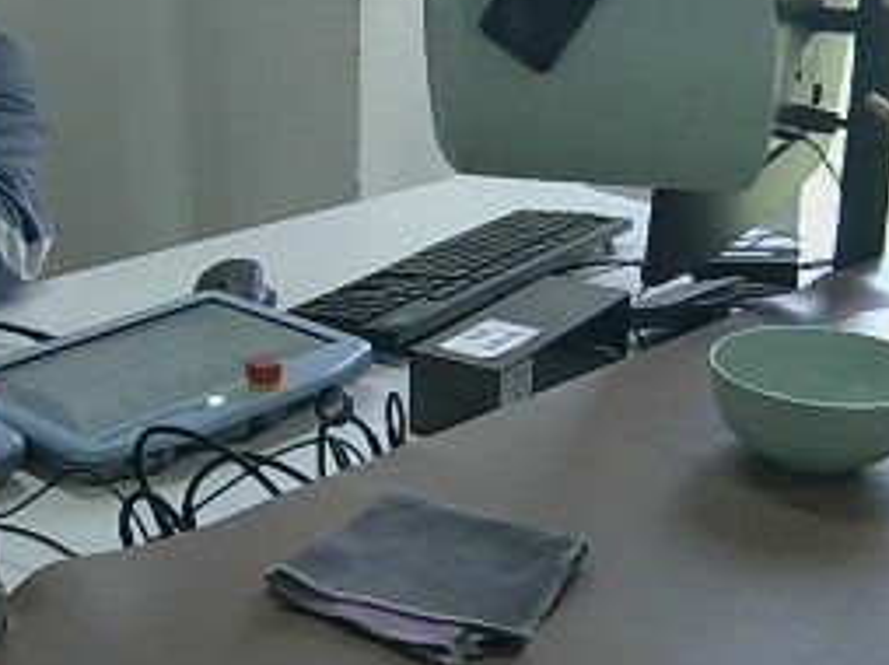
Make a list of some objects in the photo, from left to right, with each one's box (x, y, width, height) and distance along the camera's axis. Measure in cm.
1. black computer mouse: [196, 256, 80, 48]; 151.5 cm
2. gray folded cloth: [266, 490, 322, 175]; 80.5 cm
3. black keyboard: [294, 210, 336, 144]; 145.7 cm
4. black box: [410, 276, 220, 158]; 127.9 cm

